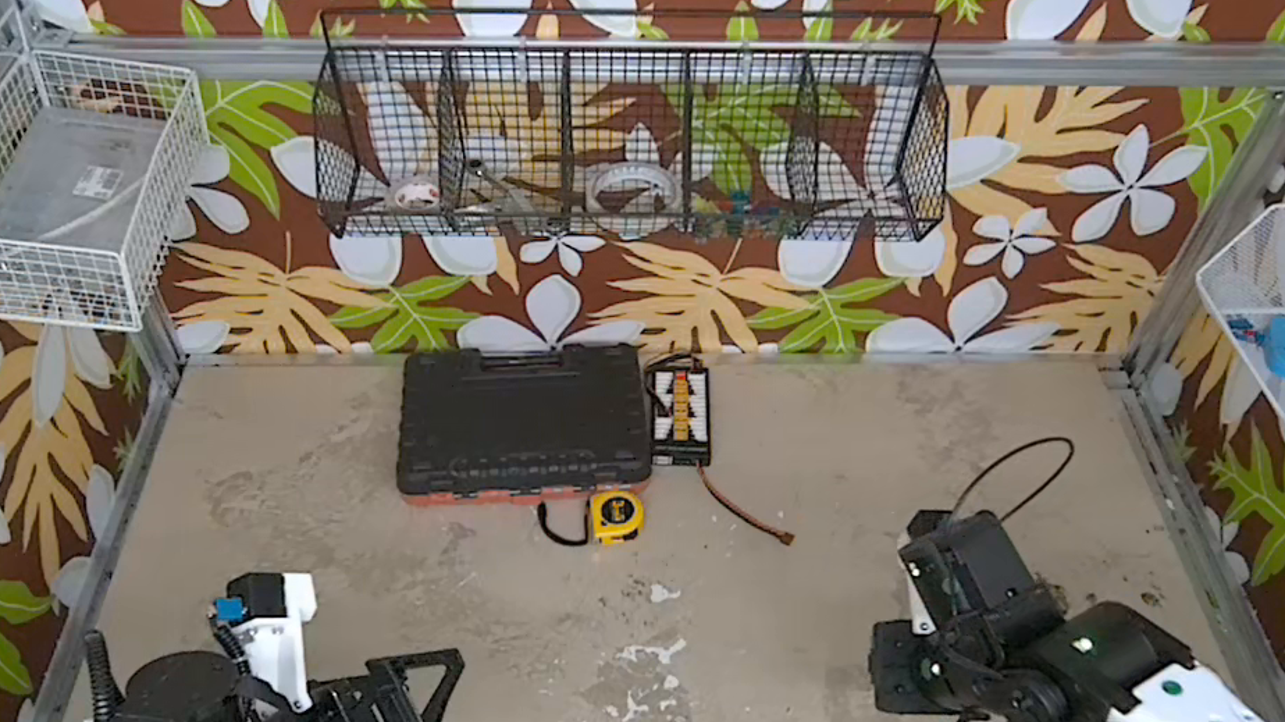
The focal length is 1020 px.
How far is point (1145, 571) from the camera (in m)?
1.046
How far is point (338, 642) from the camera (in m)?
0.998
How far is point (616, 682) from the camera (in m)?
0.965
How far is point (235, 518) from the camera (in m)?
1.088
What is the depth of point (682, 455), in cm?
112.7
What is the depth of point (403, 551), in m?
1.057
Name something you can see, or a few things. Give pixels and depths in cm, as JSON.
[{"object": "red cable piece", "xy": [729, 508], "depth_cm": 109.0}, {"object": "white wire basket", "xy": [66, 178], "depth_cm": 87.9}, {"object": "black wire basket", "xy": [773, 124], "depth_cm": 98.3}, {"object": "black battery holder box", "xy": [680, 397], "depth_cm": 116.5}, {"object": "black tool case", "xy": [526, 420], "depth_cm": 113.3}, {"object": "yellow tape measure", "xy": [618, 514], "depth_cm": 105.7}]
